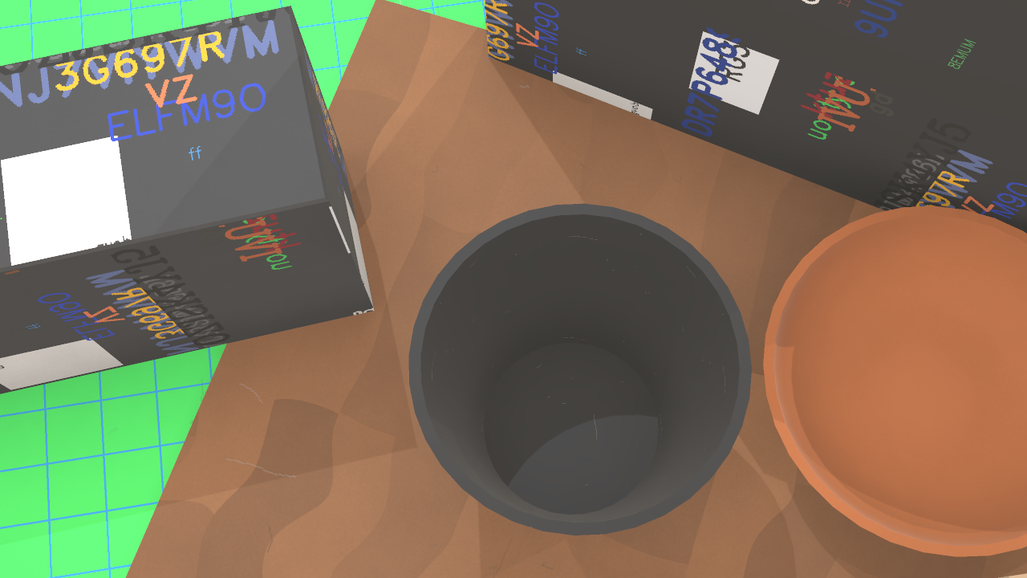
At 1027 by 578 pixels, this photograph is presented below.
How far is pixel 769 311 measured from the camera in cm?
38.8

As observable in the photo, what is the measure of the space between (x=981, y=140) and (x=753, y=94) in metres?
0.067

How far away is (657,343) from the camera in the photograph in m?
0.354

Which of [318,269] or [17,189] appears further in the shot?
[318,269]

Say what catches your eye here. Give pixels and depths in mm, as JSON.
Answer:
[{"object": "bowl", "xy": [910, 377], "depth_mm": 376}]

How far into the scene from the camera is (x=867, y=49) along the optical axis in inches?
12.68

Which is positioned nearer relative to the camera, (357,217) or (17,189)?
(17,189)

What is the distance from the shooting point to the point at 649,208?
40.0cm

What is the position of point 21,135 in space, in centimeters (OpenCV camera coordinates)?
(-12.6, -3.9, 31.0)

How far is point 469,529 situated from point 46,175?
0.158 meters

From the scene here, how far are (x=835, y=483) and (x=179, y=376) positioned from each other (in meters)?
0.205

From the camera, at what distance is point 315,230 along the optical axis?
319mm

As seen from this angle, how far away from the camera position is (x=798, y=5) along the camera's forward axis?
0.317 meters

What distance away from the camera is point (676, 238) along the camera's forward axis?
1.022ft

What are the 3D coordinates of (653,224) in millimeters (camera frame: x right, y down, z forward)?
(36, -17, 313)

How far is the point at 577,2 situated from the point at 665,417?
12.7cm

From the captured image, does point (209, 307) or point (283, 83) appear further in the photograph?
point (209, 307)

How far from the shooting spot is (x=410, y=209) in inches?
15.80
